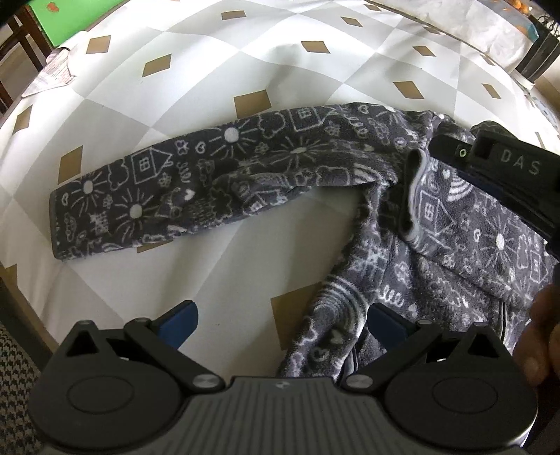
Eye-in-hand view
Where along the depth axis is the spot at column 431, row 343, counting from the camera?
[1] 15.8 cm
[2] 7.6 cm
2
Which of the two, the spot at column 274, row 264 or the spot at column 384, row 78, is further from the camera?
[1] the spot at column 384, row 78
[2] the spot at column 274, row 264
1
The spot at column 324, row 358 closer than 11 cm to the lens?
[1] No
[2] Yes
1
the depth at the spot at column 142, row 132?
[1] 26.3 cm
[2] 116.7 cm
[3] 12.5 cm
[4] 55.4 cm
1
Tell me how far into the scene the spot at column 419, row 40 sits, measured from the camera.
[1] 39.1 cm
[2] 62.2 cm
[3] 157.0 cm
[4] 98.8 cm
1
